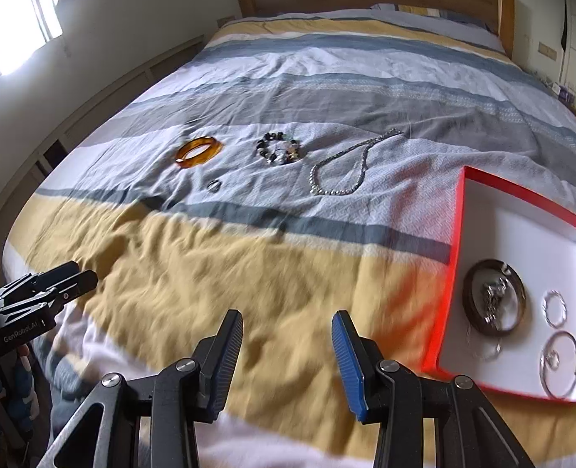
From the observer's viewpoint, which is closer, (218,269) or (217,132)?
(218,269)

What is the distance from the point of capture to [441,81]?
17.49 inches

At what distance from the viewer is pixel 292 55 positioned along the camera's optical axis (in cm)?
68.8

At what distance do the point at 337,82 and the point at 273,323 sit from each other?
49.8 centimetres

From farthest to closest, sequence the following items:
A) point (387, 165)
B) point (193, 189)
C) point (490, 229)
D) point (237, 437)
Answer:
point (193, 189) → point (387, 165) → point (490, 229) → point (237, 437)

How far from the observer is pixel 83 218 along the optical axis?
35.3 cm

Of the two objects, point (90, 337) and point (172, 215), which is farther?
point (172, 215)

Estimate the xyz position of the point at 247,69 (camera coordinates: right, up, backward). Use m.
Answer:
(-0.123, 0.510, -0.667)

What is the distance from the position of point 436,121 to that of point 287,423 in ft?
1.431

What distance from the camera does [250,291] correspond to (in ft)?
0.709

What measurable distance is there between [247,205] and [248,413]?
8.23 inches

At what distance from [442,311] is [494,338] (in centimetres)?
6.6

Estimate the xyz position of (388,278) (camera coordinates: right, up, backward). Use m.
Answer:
(0.084, -0.036, -0.201)

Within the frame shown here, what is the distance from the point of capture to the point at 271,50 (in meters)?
0.811

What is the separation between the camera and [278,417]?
151mm

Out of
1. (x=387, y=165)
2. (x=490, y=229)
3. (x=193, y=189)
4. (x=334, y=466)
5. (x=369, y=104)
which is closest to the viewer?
(x=334, y=466)

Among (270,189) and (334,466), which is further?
(270,189)

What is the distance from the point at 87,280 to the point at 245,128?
0.328 meters

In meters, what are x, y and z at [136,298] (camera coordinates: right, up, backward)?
(-0.157, -0.064, -0.225)

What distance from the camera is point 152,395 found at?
5.7cm

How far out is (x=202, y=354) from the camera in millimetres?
82

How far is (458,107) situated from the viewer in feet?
1.167

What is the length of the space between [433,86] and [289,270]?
1.690 ft
